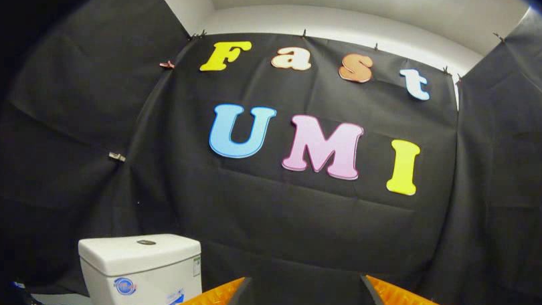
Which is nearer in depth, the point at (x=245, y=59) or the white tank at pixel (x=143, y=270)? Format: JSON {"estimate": "white tank at pixel (x=143, y=270)"}
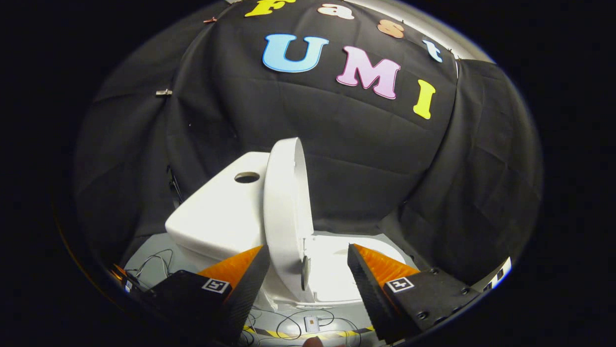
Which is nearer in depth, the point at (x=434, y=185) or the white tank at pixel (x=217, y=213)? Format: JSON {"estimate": "white tank at pixel (x=217, y=213)"}
